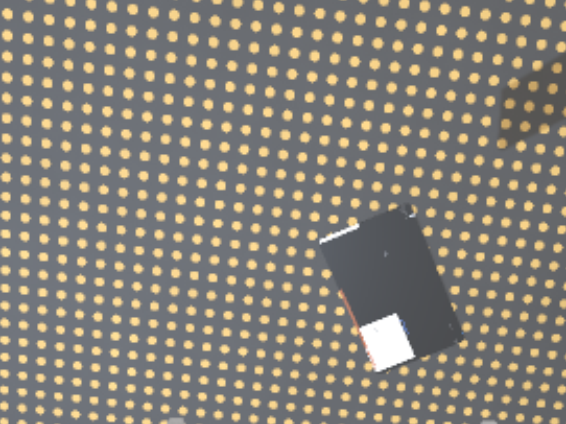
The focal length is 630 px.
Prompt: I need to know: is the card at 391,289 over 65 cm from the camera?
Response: No.

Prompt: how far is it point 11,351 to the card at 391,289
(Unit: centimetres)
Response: roughly 21.7 cm

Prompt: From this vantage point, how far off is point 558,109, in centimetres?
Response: Point 558,109 sits about 32.1 cm away.

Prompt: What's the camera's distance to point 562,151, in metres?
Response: The depth is 0.325 m.

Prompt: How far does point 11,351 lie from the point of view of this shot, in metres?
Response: It's roughly 0.367 m from the lens.

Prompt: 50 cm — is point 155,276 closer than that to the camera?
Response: Yes.

